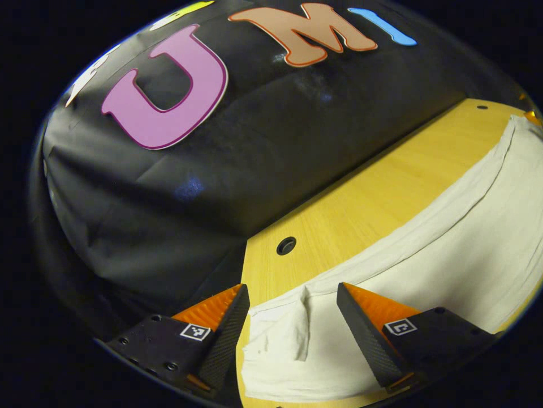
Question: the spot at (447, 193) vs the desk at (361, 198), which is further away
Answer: the desk at (361, 198)

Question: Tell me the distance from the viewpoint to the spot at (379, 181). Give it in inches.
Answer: 13.8 in

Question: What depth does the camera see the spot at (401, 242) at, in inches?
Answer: 7.6 in

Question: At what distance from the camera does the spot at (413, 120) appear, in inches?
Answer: 14.2 in

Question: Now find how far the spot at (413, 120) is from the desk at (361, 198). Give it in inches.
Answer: 13.8 in

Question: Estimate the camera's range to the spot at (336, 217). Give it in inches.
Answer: 14.2 in

